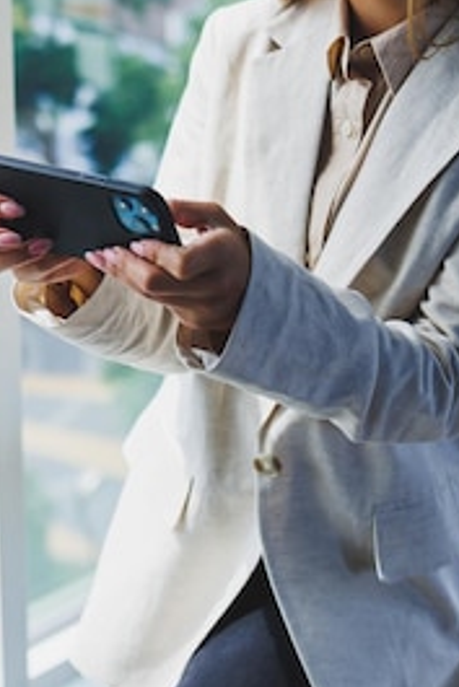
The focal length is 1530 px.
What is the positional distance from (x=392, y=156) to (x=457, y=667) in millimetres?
560

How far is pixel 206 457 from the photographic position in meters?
1.60

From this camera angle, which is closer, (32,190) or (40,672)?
(32,190)

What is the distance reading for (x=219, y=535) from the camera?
1.62 metres

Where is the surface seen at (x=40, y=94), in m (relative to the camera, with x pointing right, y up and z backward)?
(-0.28, 0.37, -2.27)

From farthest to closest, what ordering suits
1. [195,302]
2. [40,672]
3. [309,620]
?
[40,672] > [309,620] > [195,302]

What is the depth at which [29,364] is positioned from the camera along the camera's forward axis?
7.72 feet

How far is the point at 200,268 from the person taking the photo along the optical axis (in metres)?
1.25

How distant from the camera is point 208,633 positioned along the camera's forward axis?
1633 millimetres

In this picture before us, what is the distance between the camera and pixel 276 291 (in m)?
1.29

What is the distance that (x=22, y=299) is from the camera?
5.31 feet

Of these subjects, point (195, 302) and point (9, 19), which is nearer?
point (195, 302)

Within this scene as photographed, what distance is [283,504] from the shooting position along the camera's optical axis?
153 cm

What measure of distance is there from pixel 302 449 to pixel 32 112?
94 centimetres

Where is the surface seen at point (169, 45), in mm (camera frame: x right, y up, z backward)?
(-98, 488, -2485)

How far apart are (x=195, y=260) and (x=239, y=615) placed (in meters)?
0.52

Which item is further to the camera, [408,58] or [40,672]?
[40,672]

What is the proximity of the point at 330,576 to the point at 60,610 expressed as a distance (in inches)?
43.1

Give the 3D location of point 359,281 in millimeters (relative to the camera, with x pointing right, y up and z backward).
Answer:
(127, 61, -1502)

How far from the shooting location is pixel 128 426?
2628 mm

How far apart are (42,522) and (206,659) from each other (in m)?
0.95

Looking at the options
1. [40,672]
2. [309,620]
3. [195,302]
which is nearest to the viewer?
[195,302]

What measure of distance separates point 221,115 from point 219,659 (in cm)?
57
